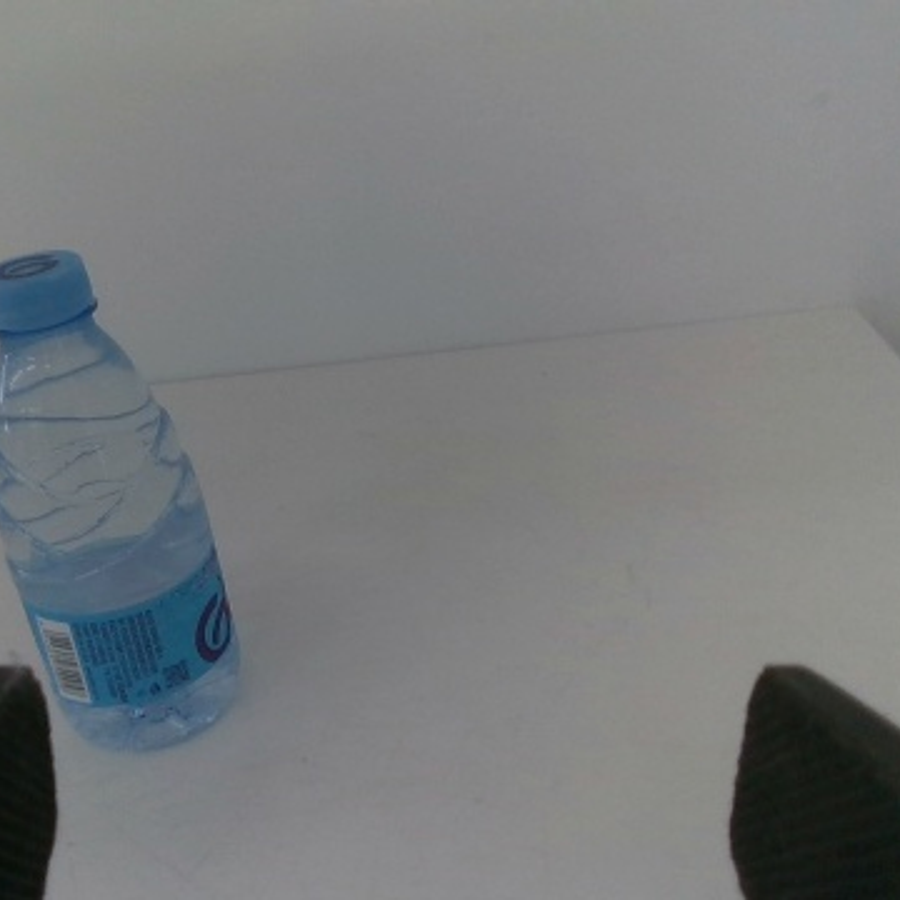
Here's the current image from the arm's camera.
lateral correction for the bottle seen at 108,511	left
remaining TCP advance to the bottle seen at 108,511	21.4 cm
